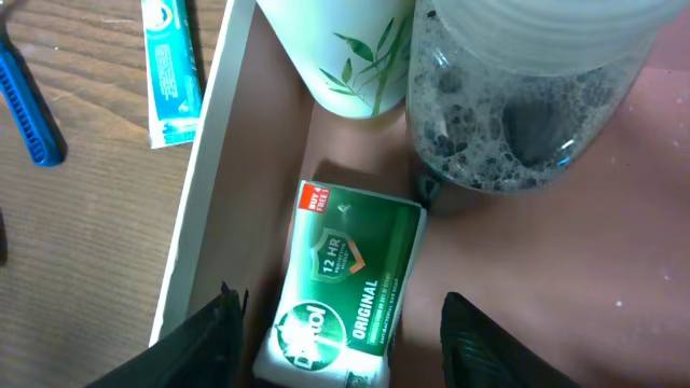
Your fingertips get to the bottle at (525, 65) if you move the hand 33 mm right, 66 mm up and 7 mm back.
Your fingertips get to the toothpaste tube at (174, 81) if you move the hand 89 mm left, 48 mm up and 119 mm forward.
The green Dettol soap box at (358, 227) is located 53 mm from the end effector's fingertips.
